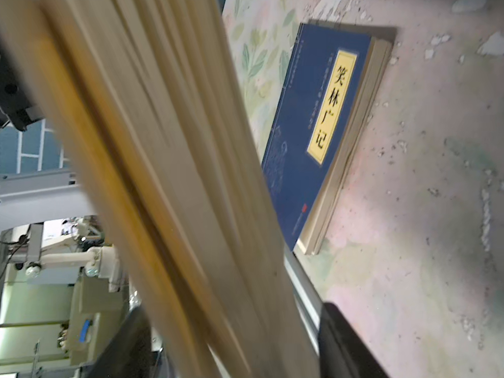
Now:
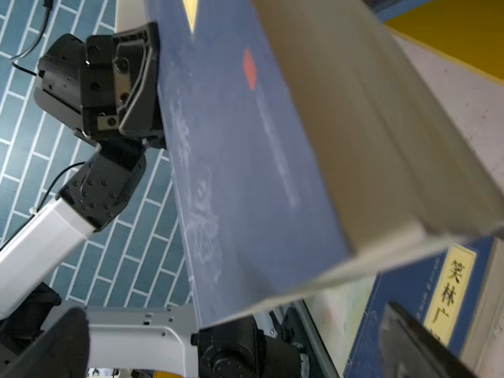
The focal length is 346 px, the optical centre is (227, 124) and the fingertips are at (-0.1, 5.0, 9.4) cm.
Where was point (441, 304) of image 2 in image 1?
[328, 106]
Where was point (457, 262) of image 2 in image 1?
[342, 68]
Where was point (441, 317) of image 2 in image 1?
[328, 117]
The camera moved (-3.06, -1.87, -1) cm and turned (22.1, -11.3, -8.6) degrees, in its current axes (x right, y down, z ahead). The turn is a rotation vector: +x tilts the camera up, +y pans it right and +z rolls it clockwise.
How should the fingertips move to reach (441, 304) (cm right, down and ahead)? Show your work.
Match in image 1: (328, 106)
Lens distortion: small
Without the rotation = (328, 106) rotated by (-22.1, 11.3, 8.6) degrees = (409, 273)
Shift in x = 409 − 441 = -32 px
Pixels from centre = 409 − 227 = 182 px
Depth = (focal length × move right − pixels from centre × move ahead) ÷ shift = (346 × (-3.06) − 182 × (-1)) ÷ (-32) = (-1058.76 − (-182)) ÷ (-32) = -876.76 ÷ (-32) = 27.4 cm
Right of the camera ≈ 17.0 cm
Down from the camera ≈ 13.3 cm
From the fingertips = (right, down, depth) − fingertips = (17.0, 13.3, 27.4) − (-0.1, 5.0, 9.4) = (17.1, 8.3, 18.0) cm
Is that point where the fingertips would close? no
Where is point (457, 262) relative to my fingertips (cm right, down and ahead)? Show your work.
Match in image 1: (342, 68)
Lens distortion: small, but non-square pixels can throw off triangulation
Depth by eye ≈ 27.3 cm
Right of the camera ≈ 18.2 cm
Down from the camera ≈ 10.2 cm
From the fingertips = (right, down, depth) − fingertips = (18.2, 10.2, 27.3) − (-0.1, 5.0, 9.4) = (18.3, 5.2, 17.9) cm
Is that point where the fingertips would close? no
